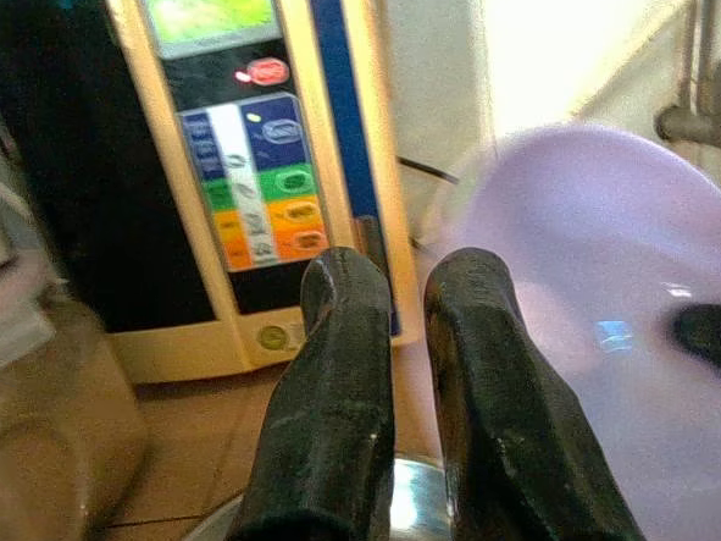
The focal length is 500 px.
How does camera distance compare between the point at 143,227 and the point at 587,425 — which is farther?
the point at 143,227

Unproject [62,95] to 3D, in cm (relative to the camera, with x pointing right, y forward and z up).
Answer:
(-16.6, 27.3, 9.7)

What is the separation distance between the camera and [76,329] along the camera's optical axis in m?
0.250

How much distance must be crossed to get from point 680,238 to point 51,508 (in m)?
0.287

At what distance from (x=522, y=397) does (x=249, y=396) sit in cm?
30.3

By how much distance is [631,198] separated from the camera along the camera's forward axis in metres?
0.170

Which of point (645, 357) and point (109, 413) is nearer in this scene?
point (645, 357)

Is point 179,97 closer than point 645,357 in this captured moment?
No

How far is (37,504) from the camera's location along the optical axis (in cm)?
22.0

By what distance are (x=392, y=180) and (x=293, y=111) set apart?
0.070 meters

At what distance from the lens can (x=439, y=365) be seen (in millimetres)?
79

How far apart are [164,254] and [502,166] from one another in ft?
0.748

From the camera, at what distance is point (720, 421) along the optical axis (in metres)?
0.166

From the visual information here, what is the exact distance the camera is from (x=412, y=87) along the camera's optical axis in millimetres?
421

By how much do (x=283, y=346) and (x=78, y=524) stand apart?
5.63 inches

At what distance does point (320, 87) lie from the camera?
269 millimetres

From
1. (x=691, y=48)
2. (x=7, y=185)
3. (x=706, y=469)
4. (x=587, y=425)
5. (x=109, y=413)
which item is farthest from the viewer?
(x=691, y=48)

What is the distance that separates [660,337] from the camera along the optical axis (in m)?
0.181

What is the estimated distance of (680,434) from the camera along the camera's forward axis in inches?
6.68

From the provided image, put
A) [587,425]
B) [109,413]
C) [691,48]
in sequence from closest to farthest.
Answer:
[587,425] → [109,413] → [691,48]

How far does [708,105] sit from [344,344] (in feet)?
1.408

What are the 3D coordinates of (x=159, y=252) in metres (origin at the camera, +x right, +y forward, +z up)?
(-0.125, 0.305, 0.011)

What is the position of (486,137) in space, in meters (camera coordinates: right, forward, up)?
(0.113, 0.436, 0.120)
